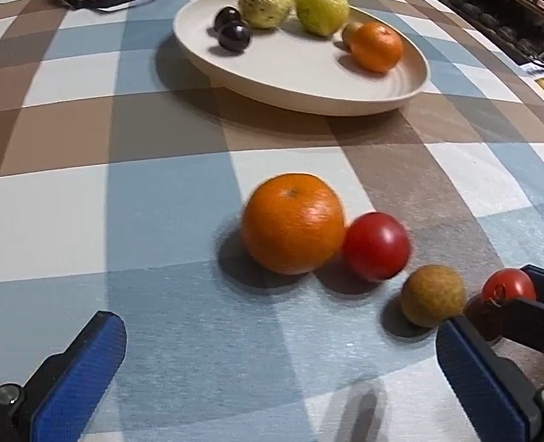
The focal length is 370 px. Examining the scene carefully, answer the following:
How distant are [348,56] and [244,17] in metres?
0.109

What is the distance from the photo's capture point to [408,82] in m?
0.306

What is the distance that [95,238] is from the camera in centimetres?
17.5

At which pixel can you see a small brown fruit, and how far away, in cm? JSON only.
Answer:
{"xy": [431, 295], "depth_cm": 15.8}

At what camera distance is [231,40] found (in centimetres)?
28.8

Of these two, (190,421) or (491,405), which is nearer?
(491,405)

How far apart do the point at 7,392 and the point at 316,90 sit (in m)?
0.281

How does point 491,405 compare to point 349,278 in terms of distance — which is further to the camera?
point 349,278

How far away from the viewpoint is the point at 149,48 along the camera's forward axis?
30.0cm

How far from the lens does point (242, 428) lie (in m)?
0.132

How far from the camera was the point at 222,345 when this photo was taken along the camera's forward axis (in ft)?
0.503

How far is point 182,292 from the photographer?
0.544 ft

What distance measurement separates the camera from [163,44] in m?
0.308

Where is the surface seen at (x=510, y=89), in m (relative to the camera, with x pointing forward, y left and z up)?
(0.396, -0.314, 0.171)

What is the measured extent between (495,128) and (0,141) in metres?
0.425

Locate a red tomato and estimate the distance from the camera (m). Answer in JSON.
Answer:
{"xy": [375, 245], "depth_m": 0.166}

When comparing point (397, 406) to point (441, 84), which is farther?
point (441, 84)

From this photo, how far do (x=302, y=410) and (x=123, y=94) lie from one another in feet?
0.783

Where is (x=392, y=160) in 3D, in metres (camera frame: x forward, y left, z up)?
(0.250, -0.084, 0.042)

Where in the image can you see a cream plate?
(290, 84)
